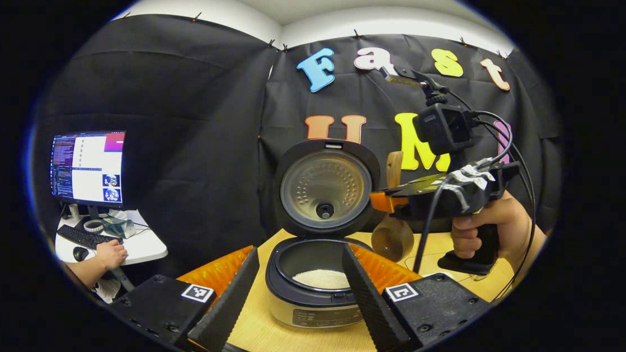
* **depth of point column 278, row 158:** 92.0cm
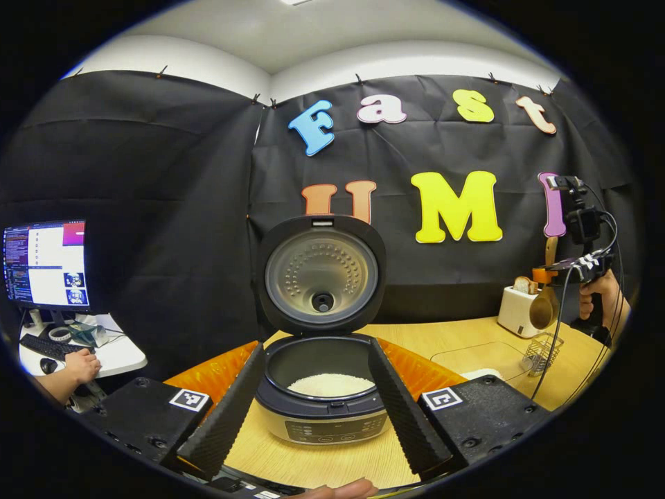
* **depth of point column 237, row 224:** 92.1cm
